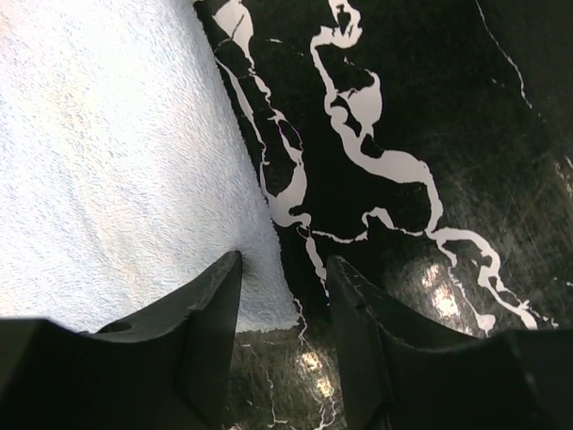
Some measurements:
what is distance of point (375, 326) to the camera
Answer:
3.1 inches
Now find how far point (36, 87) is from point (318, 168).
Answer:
4.6 inches
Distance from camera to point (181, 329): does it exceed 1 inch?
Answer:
yes
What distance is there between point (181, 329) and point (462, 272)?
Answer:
4.5 inches
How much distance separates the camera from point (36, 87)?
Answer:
5.8 inches
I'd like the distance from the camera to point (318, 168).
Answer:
5.9 inches
